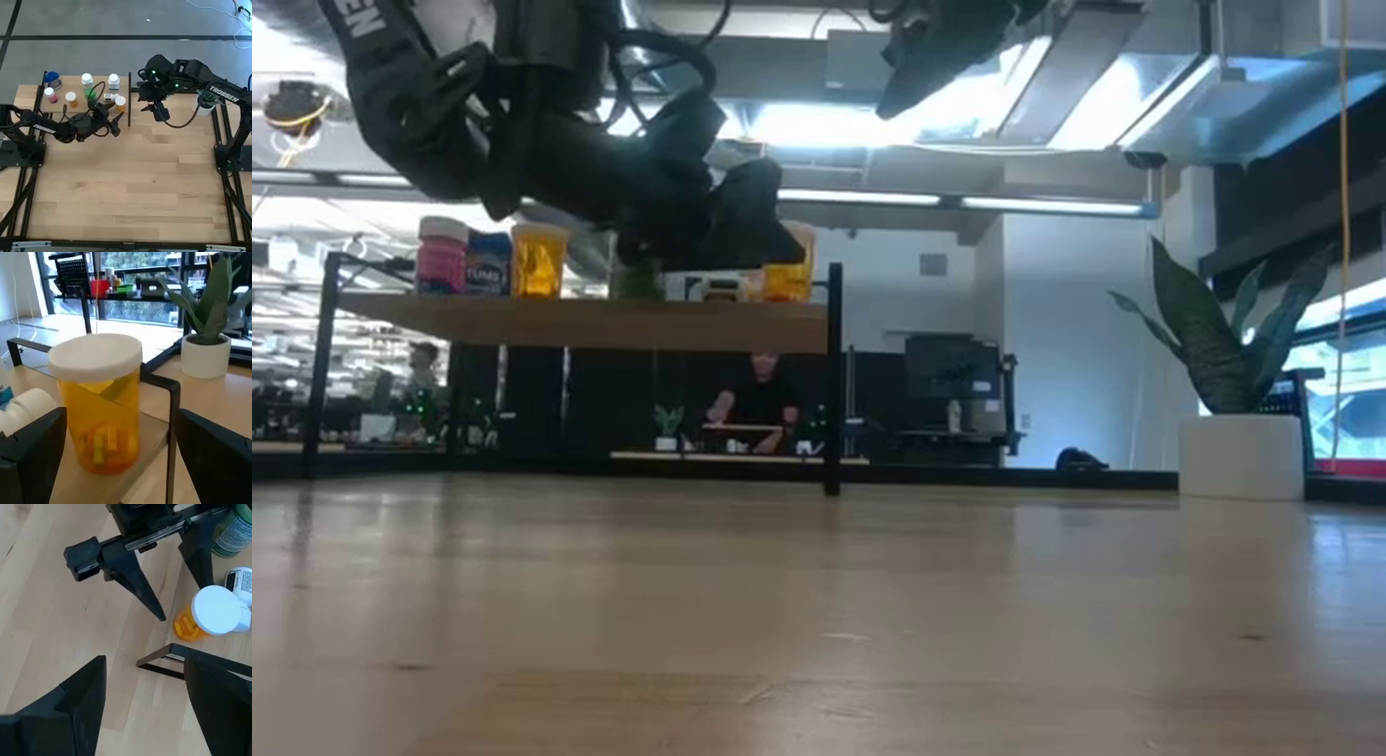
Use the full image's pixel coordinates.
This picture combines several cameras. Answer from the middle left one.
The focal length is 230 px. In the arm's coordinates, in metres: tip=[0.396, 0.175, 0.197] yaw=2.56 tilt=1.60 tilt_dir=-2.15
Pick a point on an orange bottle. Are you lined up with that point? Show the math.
Orange bottle: pixel (99, 403)
Spot straight below the gripper: (122, 419)
Offset right in the image: about -0.010 m
Offset up in the image: about 0.003 m
Image right, in the arm's axes = (cos(yaw), sin(yaw)) = (cos(2.56), sin(2.56)) = (-0.836, 0.549)
Image up, in the arm's axes = (-sin(yaw), cos(yaw)) = (-0.549, -0.836)
Move = offset right * image right + offset up * image up = -0.010 * (-0.836, 0.549) + 0.003 * (-0.549, -0.836) = (0.007, -0.008) m
Target = tip + move = (0.396, 0.175) + (0.007, -0.008) = (0.403, 0.167) m
Distance to move = sqrt(0.007^2 + (-0.008)^2) = 0.011 m
Lined up (within 0.02 m)? 0.011 < 0.02, so yes
